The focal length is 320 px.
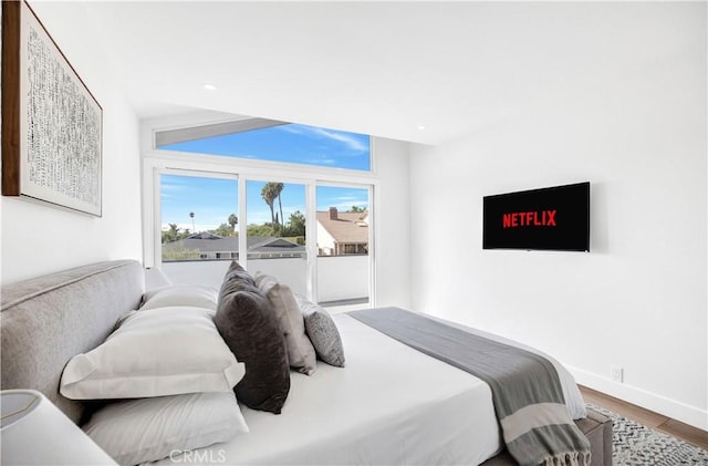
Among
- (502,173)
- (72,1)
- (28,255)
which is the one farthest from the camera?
(502,173)

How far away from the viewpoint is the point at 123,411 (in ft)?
3.12

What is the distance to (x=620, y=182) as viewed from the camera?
8.29 feet

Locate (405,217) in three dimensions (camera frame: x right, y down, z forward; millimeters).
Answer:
(775, -233, 4844)

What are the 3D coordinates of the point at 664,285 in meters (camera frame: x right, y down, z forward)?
(2.23, 0.37, 2.31)

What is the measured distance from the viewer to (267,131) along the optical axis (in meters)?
4.02

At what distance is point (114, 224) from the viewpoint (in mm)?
2234

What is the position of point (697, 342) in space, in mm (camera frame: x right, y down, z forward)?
(2312, 737, 2164)

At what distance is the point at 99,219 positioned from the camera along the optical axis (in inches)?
74.6

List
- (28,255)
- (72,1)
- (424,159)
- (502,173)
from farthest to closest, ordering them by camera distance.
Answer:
(424,159)
(502,173)
(72,1)
(28,255)

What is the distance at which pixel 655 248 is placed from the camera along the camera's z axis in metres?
2.34

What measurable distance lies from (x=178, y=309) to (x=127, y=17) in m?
1.68

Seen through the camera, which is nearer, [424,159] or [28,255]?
[28,255]

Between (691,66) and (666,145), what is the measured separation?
1.69 feet

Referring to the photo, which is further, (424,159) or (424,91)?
(424,159)

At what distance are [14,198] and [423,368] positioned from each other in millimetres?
1683

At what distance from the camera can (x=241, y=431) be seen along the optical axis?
0.98m

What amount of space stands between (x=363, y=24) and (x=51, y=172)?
167 cm

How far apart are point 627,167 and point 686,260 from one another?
0.77 m

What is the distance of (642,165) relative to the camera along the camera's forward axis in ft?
7.89

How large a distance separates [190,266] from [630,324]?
411cm

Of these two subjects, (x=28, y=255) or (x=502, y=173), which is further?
(x=502, y=173)

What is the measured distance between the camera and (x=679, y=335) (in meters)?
2.24
